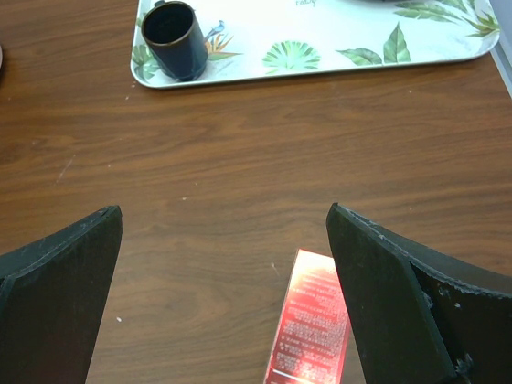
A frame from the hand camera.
Within the frame, could more equal-width items be lined up side by side to the left of the cup than to its right?
no
To push the cup off the nearer of the photo's left and right edges, which side of it do I poke, left or right?
right
